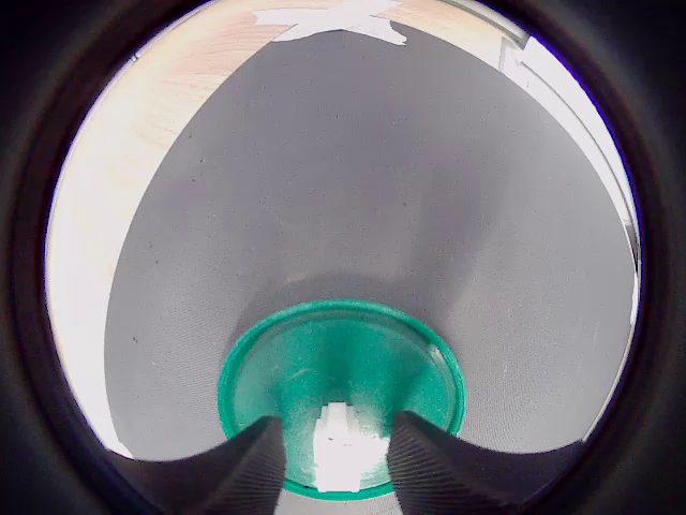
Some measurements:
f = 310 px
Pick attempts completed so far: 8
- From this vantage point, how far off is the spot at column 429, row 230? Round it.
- Approximately 4in
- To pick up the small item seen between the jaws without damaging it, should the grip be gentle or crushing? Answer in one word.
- Gentle
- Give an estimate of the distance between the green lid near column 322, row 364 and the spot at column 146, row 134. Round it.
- Approximately 6in
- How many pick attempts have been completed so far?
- 8 pick attempts
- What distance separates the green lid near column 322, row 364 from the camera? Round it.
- Approximately 4in
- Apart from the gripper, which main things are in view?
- Green round dish or lid, white object, grey mat
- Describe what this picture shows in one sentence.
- A gripper's two dark fingers are seen over a round green dish or lid with a small white object in it, resting on a grey surface.
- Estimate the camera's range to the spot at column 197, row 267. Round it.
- Approximately 4in
